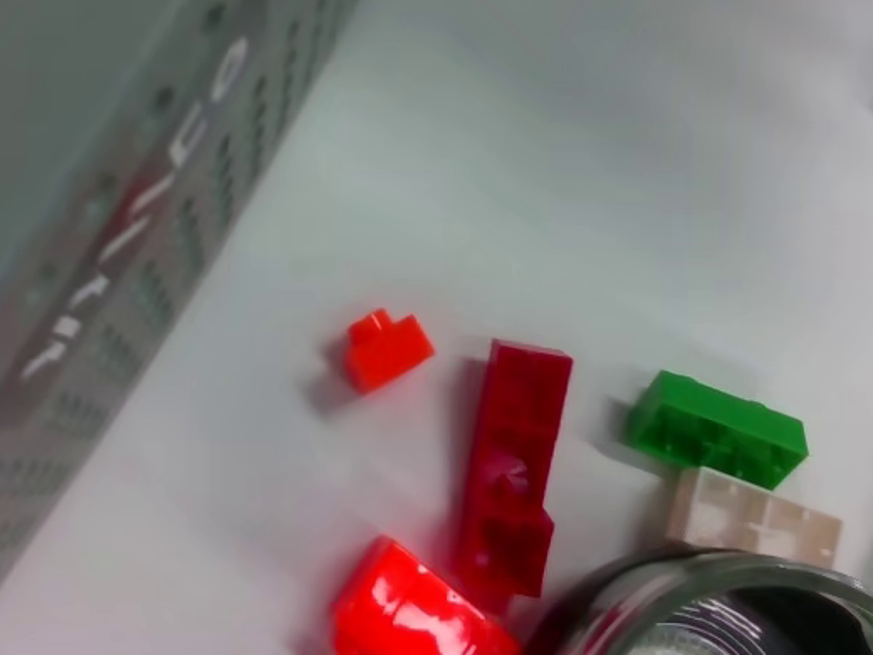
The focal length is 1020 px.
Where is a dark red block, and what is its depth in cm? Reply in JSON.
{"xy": [506, 529], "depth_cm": 20.4}
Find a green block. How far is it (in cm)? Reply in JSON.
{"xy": [689, 424], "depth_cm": 20.8}
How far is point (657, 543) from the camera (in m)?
0.214
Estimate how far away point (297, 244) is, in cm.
21.9
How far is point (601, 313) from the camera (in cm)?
22.2
